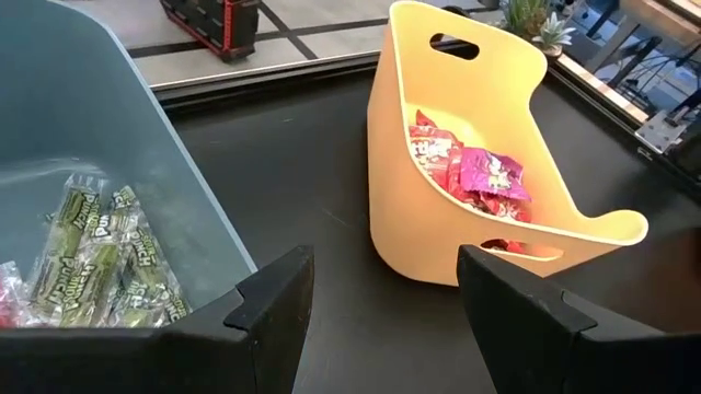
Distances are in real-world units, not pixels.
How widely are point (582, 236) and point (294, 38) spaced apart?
210.5 centimetres

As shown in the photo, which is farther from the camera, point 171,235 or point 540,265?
point 540,265

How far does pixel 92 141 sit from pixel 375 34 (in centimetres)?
239.4

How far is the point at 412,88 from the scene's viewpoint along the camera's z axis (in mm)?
427

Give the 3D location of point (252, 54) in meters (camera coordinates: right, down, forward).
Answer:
(-0.525, -0.758, 1.827)

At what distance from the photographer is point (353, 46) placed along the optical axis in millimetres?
2185

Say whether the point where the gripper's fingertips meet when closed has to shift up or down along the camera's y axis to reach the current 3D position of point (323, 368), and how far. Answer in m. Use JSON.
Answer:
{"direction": "down", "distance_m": 0.096}

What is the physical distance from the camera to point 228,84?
0.358m

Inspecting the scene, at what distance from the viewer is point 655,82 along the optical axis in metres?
2.318

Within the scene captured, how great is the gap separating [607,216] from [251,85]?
1.142ft

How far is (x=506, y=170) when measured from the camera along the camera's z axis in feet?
1.138

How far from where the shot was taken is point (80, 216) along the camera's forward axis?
22.5cm

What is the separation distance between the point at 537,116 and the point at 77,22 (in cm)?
56.6

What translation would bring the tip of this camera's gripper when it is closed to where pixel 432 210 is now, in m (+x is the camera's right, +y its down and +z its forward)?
(0.039, -0.013, 0.112)

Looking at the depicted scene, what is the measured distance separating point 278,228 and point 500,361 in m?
0.238

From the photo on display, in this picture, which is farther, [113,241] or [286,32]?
[286,32]

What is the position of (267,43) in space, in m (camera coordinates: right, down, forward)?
(-0.470, -0.859, 1.926)

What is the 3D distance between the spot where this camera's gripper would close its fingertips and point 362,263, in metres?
0.194

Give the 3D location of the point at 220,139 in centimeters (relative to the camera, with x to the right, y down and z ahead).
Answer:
(-12.6, -5.8, 33.6)

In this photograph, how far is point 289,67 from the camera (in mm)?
404

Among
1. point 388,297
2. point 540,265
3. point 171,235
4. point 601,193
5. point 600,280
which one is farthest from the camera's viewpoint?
point 601,193

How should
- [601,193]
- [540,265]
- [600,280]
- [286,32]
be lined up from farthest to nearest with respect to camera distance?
[286,32] → [601,193] → [600,280] → [540,265]

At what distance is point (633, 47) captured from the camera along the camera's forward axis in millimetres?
2098

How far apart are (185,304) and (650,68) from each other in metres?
3.137

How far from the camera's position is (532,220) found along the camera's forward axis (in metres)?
0.347

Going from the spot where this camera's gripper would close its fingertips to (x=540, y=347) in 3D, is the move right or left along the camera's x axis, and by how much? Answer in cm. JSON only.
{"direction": "right", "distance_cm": 2.5}
